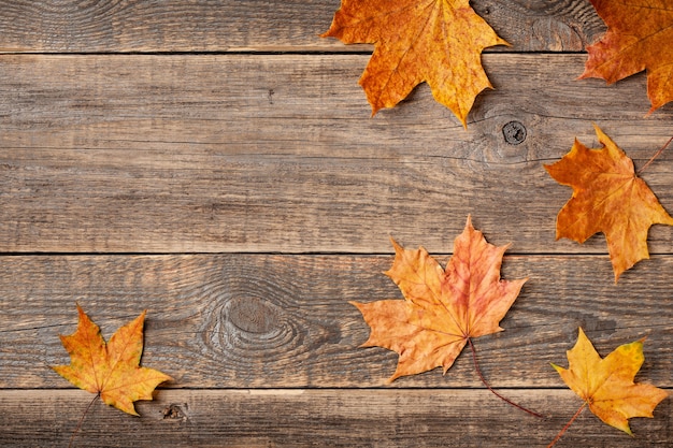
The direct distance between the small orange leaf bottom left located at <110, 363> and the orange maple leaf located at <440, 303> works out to 23.7 centimeters.
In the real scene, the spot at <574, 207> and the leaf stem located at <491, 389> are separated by 14.1 centimeters, point to point.
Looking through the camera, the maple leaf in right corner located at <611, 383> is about 70.8 centimeters away.
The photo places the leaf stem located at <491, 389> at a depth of 72.9 centimeters.
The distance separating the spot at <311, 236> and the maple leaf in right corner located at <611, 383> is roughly 23.2 centimeters.
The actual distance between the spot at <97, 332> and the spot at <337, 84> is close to 24.5 centimeters.
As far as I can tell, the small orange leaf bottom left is 72.4 centimeters from the camera.
